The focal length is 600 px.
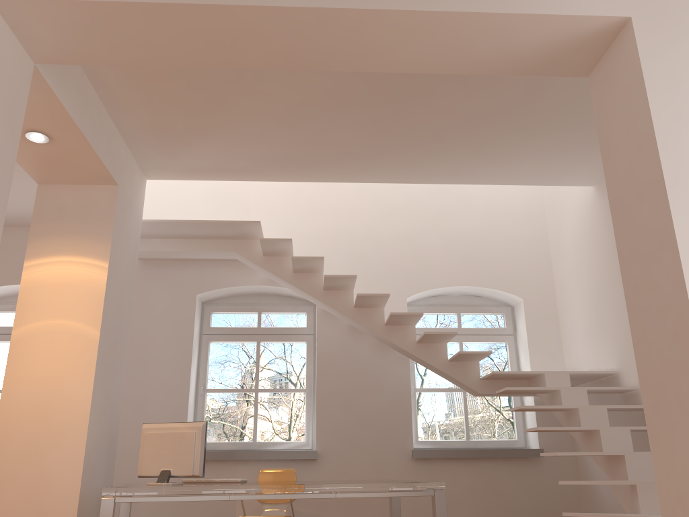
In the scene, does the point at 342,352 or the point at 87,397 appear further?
the point at 342,352

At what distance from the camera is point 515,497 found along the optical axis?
5960 millimetres

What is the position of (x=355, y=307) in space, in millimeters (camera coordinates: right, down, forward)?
(108, 483, 5823)

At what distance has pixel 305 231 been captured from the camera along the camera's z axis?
678 cm

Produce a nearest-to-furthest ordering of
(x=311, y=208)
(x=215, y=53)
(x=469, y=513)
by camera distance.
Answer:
1. (x=215, y=53)
2. (x=469, y=513)
3. (x=311, y=208)

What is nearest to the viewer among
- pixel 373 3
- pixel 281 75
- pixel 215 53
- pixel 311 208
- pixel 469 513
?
pixel 373 3

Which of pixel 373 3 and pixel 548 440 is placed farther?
pixel 548 440

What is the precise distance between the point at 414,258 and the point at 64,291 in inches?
145

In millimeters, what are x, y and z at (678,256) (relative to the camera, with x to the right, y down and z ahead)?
(1457, -7, 2602)

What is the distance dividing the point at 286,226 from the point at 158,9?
395 centimetres

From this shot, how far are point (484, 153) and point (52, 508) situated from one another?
4226mm

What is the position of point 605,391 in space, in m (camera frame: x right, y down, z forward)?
(2.22, 1.13, 5.07)

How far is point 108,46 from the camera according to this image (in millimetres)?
3191

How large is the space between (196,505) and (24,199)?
3.46 metres

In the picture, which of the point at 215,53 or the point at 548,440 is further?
the point at 548,440

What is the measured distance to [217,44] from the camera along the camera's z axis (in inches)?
125

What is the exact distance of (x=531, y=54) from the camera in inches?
129

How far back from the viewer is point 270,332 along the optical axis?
264 inches

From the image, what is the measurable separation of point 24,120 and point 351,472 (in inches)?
168

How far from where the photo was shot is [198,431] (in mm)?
4197

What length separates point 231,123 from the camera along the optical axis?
465 cm

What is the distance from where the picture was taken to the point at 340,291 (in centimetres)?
587

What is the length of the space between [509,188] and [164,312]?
4.19 metres
